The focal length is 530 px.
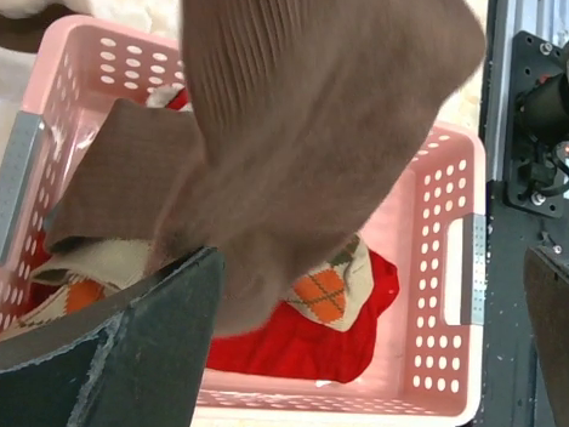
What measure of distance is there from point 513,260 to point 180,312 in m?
0.413

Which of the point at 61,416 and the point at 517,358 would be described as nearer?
the point at 61,416

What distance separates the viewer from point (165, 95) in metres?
0.365

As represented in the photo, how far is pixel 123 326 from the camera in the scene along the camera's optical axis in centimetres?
9.8

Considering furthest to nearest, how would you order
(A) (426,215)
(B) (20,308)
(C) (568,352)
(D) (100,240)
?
(A) (426,215) → (B) (20,308) → (D) (100,240) → (C) (568,352)

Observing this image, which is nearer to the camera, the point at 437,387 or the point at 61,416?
the point at 61,416

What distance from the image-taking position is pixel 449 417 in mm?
327

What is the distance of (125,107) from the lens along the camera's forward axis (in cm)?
31.1

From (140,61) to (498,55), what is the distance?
0.361 metres

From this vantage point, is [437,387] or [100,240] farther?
[437,387]

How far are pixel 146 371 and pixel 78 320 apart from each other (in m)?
0.016

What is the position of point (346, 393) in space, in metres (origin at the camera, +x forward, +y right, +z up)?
(0.393, 0.047, -0.134)

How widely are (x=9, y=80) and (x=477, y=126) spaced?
1.268 feet

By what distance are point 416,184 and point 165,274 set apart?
34.8cm

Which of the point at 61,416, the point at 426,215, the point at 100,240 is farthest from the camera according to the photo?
the point at 426,215

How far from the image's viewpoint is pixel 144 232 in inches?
11.68

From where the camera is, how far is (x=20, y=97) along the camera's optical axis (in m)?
0.381

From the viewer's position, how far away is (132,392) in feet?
0.333

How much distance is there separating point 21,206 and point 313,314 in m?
0.182

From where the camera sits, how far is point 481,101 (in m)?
0.496

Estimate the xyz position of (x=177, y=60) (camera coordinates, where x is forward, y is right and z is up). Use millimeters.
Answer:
(340, -65, 96)

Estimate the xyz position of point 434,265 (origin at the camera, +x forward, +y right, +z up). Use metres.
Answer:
(0.398, 0.117, -0.040)

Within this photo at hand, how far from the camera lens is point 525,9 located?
0.539 meters
